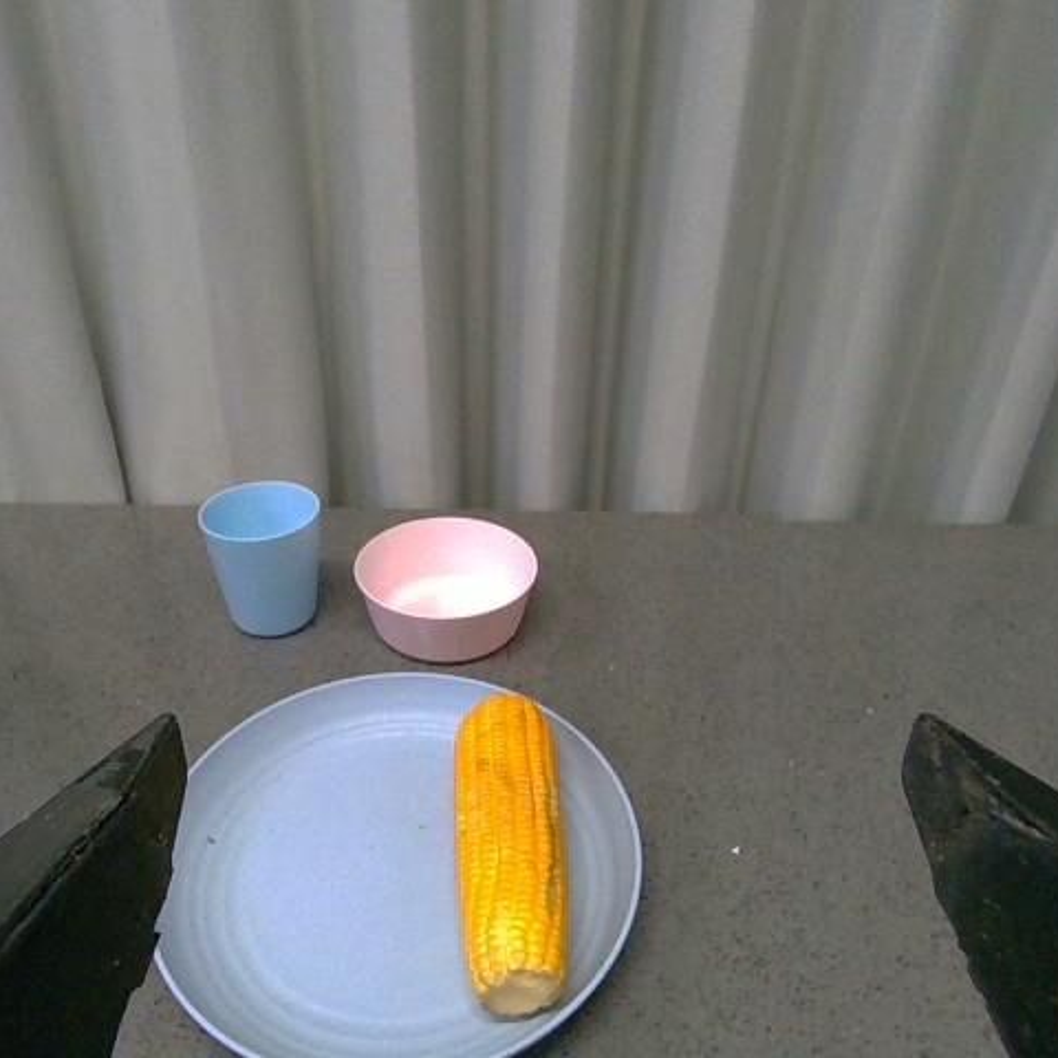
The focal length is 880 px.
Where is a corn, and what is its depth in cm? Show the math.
Pixel: (510, 838)
Opposite edges: (456, 858), (564, 851)
Size in pixels = √((564 − 456)² + (858 − 851)²) = 108 px
True size ≈ 4.6 cm
Distance = focal length × true size / size in pixels = 880 × 4.6 / 108 = 37.5 cm
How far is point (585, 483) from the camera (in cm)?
74.6
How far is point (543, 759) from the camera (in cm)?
41.6
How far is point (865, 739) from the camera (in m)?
0.490
